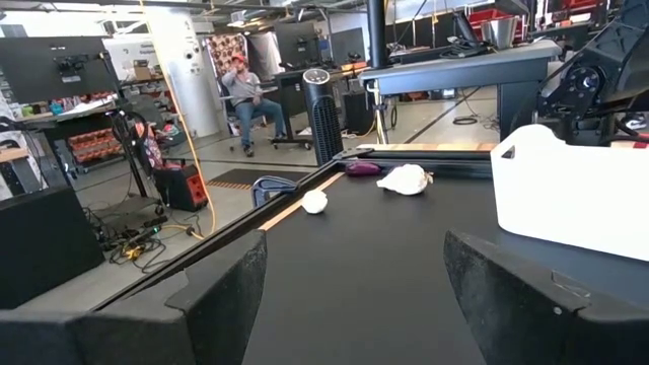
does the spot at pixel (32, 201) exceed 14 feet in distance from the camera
no

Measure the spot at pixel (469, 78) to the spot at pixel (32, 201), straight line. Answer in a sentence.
The distance is about 7.7 feet.

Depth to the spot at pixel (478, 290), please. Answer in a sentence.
I'd say 0.3 feet.

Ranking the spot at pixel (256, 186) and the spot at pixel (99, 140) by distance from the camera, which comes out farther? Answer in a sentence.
That's the spot at pixel (99, 140).

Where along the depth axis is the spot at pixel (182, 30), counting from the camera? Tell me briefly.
Approximately 15.8 feet.

